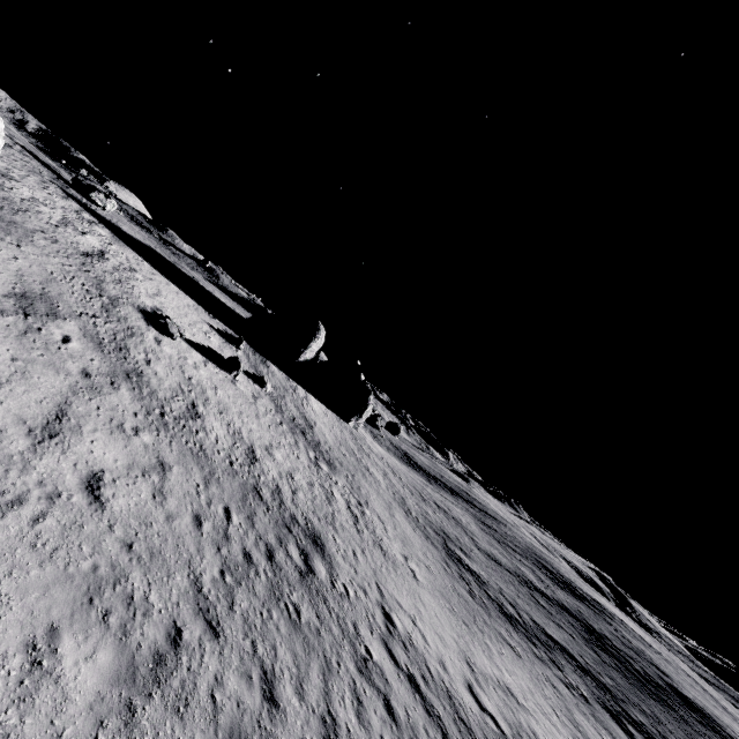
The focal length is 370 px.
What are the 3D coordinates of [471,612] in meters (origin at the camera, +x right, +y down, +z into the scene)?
(6.60, 15.71, 23.88)

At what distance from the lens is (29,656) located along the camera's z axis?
5.80 metres

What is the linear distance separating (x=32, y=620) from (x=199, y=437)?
996cm

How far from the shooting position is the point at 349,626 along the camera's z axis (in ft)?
43.1

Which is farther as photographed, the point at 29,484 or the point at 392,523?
the point at 392,523

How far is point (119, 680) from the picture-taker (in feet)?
21.3

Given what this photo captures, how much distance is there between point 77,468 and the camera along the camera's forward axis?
9.48 metres

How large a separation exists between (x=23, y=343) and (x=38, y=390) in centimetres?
220

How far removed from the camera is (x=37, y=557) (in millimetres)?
7047

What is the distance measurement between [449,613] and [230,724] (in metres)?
17.3

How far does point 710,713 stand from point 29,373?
64122mm

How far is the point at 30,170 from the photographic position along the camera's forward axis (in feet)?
78.1

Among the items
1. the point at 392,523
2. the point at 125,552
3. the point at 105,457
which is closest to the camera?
the point at 125,552

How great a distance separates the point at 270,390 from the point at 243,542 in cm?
1968

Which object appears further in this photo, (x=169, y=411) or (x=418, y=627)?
(x=418, y=627)

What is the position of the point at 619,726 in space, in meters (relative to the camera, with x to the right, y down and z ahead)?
(15.78, 22.56, 23.33)

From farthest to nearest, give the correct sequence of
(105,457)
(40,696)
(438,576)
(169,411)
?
(438,576) → (169,411) → (105,457) → (40,696)

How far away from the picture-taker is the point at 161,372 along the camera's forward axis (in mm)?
17688

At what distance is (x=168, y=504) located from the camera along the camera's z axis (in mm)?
11070

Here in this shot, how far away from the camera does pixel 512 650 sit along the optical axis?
22922mm

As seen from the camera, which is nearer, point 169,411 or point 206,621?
point 206,621

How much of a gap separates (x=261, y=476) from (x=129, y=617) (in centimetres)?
1032

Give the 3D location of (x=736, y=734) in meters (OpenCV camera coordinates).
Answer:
(36.87, 36.75, 37.16)
